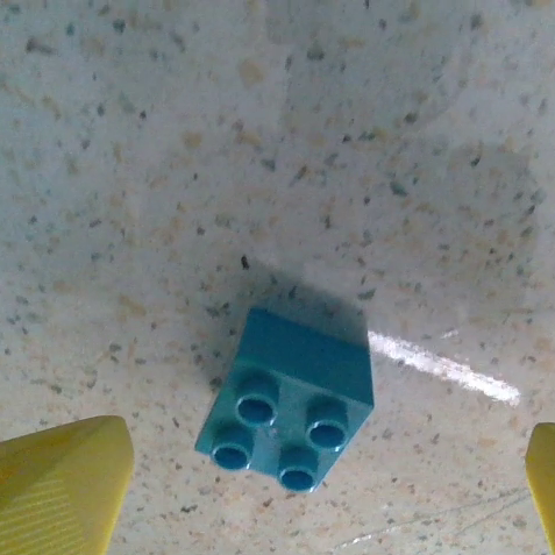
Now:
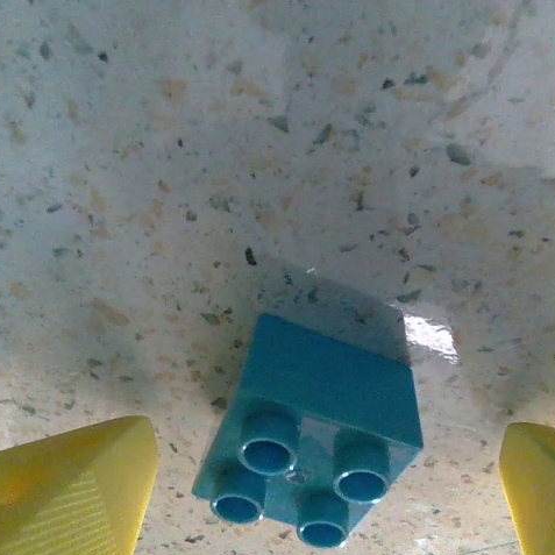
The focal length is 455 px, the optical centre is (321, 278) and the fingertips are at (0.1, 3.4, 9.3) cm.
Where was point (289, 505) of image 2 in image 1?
[271, 457]
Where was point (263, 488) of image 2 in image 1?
[251, 440]
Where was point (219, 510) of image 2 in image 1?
[216, 458]
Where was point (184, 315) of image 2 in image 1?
[191, 308]
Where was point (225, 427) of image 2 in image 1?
[221, 396]
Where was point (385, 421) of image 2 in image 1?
[346, 387]
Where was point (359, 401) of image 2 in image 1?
[326, 372]
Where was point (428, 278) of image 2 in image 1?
[380, 280]
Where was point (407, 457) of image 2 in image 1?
[362, 415]
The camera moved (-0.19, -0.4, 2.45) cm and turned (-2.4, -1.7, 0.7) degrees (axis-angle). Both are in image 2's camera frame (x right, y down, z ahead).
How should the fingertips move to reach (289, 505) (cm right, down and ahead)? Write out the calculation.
Same point in image 1: (271, 457)
Lens distortion: small
With the camera's turn undone = (271, 457) rotated by (2.4, 1.7, -0.7) degrees = (287, 435)
Parallax in y = 435 - 505 = -70 px
Pixels from centre = 435 - 278 = 157 px
Depth = (focal length * move down - pixels from centre * move ahead) / parallax = (455 * (-0.4) - 157 * 2.45) / (-70) = (-182 - 384.65) / (-70) = -566.65 / (-70) = 8.1 cm
Right of the camera = (x - centre x) * depth / focal length = (289 - 321) * 8.1 / 455 = -0.6 cm
Down from the camera = (y - centre y) * depth / focal length = (505 - 278) * 8.1 / 455 = 4.0 cm
Offset = (right, down, depth) - fingertips = (-0.6, 4.0, 8.1) - (0.1, 3.4, 9.3) = (-0.7, 0.6, -1.2) cm
Would closing now pinch that exact spot? yes
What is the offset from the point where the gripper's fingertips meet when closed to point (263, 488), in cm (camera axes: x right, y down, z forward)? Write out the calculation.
Same point in image 1: (251, 440)
Lens distortion: small
With the camera's turn undone = (251, 440) rotated by (2.4, 1.7, -0.7) degrees = (267, 419)
Parallax in y = 419 - 488 = -69 px
Pixels from centre = 419 - 278 = 141 px
Depth = (focal length * move down - pixels from centre * move ahead) / parallax = (455 * (-0.4) - 141 * 2.45) / (-69) = (-182 - 345.45) / (-69) = -527.45 / (-69) = 7.6 cm
Right of the camera = (x - centre x) * depth / focal length = (263 - 321) * 7.6 / 455 = -1.0 cm
Down from the camera = (y - centre y) * depth / focal length = (488 - 278) * 7.6 / 455 = 3.5 cm
Offset = (right, down, depth) - fingertips = (-1.0, 3.5, 7.6) - (0.1, 3.4, 9.3) = (-1.1, 0.1, -1.7) cm
Would closing now pinch that exact spot? yes
